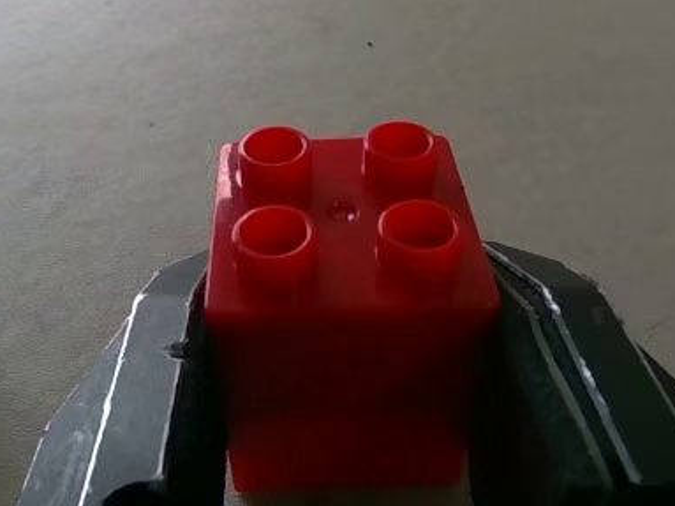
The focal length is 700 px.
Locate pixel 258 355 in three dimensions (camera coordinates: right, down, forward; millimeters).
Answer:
(-9, 11, 74)

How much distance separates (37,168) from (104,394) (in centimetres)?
9.8

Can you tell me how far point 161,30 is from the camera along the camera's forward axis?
18.7 centimetres

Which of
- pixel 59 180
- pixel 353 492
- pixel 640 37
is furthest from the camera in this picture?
pixel 640 37

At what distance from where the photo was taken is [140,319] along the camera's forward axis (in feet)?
0.233

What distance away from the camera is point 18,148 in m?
0.150

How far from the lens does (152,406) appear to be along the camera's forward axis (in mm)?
61

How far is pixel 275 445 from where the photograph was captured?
0.085 metres

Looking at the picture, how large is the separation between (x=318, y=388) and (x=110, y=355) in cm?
2.3

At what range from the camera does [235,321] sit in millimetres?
71

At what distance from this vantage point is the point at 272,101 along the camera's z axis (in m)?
0.161

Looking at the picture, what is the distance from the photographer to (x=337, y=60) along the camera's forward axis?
173 millimetres

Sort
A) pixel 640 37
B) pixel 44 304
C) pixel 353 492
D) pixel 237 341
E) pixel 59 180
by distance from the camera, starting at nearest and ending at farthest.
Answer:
pixel 237 341 → pixel 353 492 → pixel 44 304 → pixel 59 180 → pixel 640 37

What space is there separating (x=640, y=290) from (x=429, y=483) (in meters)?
0.052

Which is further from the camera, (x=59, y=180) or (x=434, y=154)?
(x=59, y=180)

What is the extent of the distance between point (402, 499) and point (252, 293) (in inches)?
1.51

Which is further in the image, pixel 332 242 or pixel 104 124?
pixel 104 124

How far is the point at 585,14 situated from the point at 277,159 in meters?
0.137

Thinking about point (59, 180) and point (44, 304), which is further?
point (59, 180)

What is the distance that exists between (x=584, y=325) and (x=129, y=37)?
0.155 meters

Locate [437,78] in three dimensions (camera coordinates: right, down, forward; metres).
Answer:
(0.024, -0.042, 0.166)

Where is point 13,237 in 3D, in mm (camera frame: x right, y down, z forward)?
(-63, -3, 130)

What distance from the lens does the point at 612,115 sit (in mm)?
155
